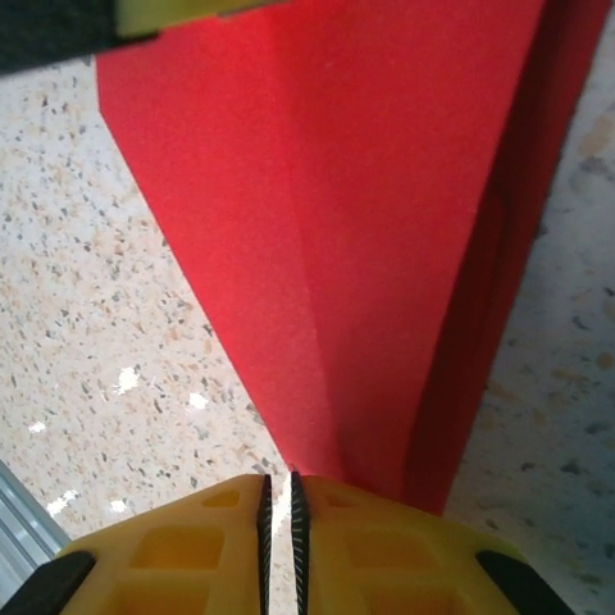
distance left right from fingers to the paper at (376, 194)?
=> 1.4 cm right
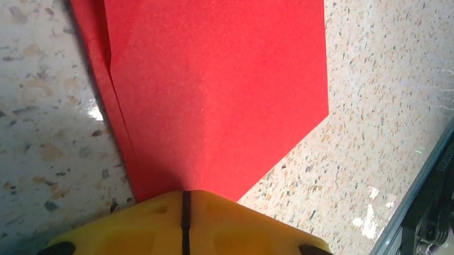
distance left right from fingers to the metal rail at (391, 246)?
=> 16.9 cm right
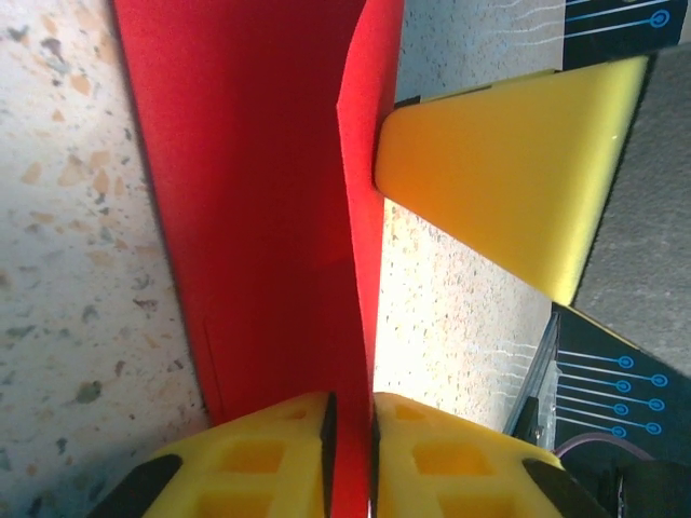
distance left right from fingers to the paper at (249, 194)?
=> 1.9 cm left
